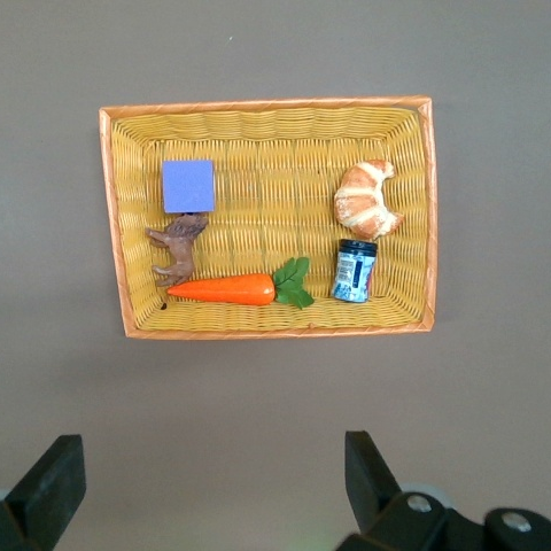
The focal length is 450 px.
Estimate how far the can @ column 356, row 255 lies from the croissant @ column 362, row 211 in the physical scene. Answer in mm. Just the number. 56
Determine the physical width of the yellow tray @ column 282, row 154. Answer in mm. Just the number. 397
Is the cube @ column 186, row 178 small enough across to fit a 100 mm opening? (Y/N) Y
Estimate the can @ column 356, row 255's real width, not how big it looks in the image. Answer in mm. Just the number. 45
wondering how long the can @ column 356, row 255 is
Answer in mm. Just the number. 79
